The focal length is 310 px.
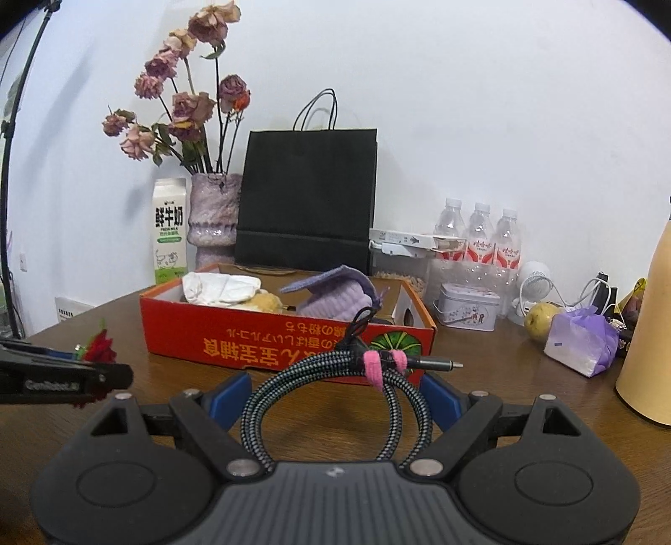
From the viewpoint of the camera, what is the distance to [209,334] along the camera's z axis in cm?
31.2

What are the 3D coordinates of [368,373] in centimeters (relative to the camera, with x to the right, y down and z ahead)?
(1.5, 3.4, 14.5)

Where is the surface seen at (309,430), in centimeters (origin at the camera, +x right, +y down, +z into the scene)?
(-2.2, 10.7, 24.3)

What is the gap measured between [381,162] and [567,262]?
48.1 centimetres

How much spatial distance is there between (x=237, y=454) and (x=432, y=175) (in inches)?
25.29

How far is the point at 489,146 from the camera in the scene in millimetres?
543

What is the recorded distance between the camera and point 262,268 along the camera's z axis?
567mm

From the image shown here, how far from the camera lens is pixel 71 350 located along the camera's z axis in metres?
0.299

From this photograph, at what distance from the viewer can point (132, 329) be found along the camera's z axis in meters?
0.390

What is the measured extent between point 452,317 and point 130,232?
871 mm

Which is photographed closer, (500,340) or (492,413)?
(492,413)

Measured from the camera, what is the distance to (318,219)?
540 millimetres

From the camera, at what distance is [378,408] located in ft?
0.921

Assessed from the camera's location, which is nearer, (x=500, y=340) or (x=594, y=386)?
(x=594, y=386)

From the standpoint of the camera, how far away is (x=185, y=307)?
0.996 feet

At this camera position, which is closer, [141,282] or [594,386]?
[594,386]

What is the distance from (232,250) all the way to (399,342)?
1.422 feet

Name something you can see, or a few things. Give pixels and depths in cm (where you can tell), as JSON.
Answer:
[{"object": "pear", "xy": [540, 321], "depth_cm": 44.4}, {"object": "coiled braided cable", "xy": [336, 389]}, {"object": "box", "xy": [289, 339], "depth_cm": 30.7}, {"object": "purple bag", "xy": [583, 339], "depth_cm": 35.1}, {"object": "tan container", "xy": [649, 330]}, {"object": "tin", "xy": [469, 308], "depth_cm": 50.4}]
